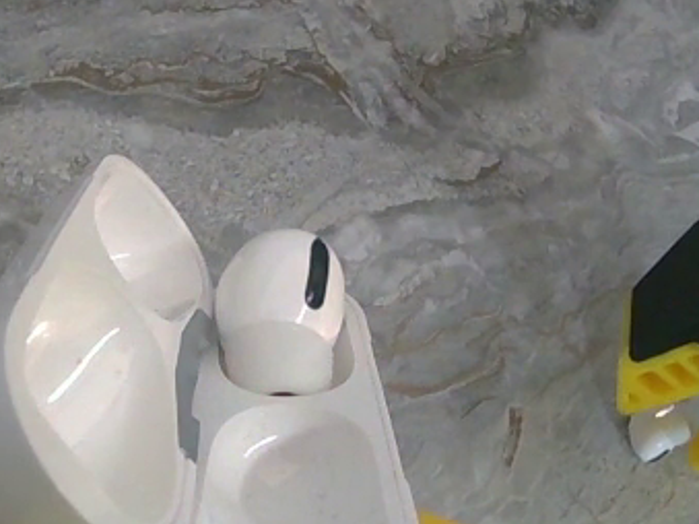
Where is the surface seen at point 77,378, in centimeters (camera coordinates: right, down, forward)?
(-2.1, 0.9, 6.1)

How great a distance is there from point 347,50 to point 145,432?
0.330m

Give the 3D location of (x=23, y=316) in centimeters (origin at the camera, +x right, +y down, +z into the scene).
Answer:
(-2.5, 0.4, 5.9)

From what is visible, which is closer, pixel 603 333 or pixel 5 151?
pixel 5 151

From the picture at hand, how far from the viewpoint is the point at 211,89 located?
32.9cm

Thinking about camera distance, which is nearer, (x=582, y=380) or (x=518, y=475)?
(x=518, y=475)

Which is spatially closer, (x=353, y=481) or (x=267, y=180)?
(x=353, y=481)

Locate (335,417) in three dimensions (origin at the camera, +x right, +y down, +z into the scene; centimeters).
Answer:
(-0.1, 1.4, 7.3)

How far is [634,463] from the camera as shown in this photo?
31.6 centimetres

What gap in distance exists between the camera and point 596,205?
0.387 meters

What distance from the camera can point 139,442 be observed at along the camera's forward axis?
0.064 meters

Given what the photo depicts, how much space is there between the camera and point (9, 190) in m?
0.267

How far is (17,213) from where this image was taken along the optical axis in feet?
0.865

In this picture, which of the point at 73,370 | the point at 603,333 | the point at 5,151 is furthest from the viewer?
the point at 603,333

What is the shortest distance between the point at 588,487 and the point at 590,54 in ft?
0.813

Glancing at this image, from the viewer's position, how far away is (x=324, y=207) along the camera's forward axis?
0.320 meters

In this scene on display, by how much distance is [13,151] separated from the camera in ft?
0.905

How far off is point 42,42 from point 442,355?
0.645ft

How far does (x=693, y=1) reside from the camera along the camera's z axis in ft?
1.725

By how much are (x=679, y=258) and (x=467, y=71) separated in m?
0.179

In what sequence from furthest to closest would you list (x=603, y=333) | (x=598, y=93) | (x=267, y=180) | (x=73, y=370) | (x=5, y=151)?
(x=598, y=93), (x=603, y=333), (x=267, y=180), (x=5, y=151), (x=73, y=370)

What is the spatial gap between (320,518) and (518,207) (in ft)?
1.019

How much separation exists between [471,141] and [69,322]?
1.070 feet
